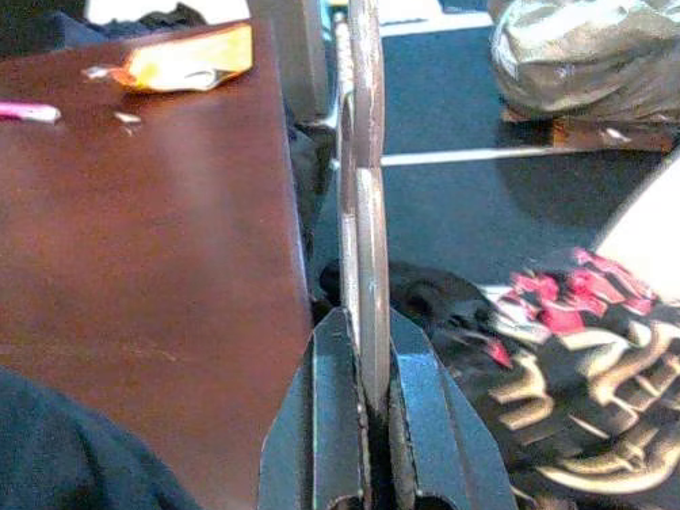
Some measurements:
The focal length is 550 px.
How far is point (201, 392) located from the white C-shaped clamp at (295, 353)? not in this picture
Locate the red-and-black clothes and estimate the distance from the camera (centimeters). (584, 379), 32.7cm
